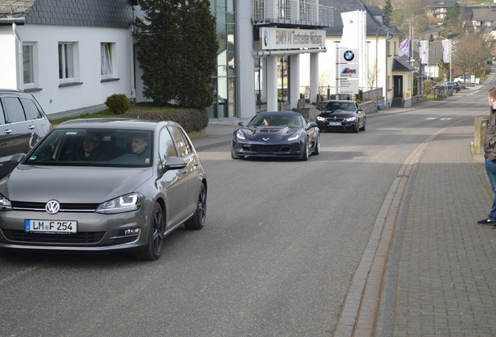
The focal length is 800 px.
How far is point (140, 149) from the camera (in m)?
8.85
